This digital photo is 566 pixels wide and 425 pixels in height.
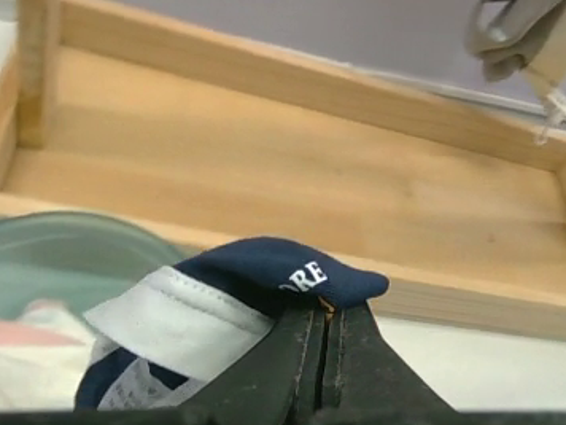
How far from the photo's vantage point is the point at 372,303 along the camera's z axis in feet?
1.58

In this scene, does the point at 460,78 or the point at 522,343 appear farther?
the point at 460,78

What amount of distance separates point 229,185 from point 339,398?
45.0 centimetres

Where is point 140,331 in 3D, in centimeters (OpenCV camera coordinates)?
(-2.9, 2.4, 13.0)

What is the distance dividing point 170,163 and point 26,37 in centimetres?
14.9

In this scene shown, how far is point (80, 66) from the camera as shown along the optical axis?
0.56 meters

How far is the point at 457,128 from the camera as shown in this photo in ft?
2.08

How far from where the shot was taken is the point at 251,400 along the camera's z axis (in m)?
0.08

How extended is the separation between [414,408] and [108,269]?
339 mm

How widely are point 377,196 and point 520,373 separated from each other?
200mm

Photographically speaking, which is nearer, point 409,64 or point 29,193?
point 29,193

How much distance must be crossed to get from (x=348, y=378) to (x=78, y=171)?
0.43m

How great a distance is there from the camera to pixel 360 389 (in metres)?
0.08

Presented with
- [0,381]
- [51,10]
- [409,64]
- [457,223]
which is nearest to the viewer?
[0,381]

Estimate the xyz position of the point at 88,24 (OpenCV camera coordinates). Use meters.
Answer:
(-0.162, -0.158, 0.549)

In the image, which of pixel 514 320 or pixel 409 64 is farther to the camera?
pixel 409 64

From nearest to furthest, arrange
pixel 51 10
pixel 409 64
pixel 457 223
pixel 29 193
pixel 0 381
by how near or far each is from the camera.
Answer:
1. pixel 0 381
2. pixel 51 10
3. pixel 29 193
4. pixel 457 223
5. pixel 409 64

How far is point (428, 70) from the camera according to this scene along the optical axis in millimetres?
723

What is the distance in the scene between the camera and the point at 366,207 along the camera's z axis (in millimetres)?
557

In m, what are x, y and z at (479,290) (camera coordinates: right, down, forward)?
(0.154, 0.061, 0.472)

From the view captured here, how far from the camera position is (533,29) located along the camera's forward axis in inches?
20.48

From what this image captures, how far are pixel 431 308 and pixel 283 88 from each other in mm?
252

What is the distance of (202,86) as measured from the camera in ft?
1.93
